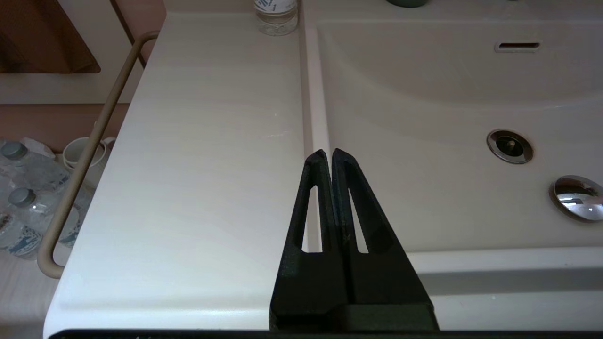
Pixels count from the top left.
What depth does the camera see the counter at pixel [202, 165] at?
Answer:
315 mm
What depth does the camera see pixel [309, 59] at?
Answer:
356 mm
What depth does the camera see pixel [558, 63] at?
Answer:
450 mm
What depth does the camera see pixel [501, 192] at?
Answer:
402 mm
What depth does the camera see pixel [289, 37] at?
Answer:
468 mm
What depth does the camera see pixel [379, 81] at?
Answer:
458 mm
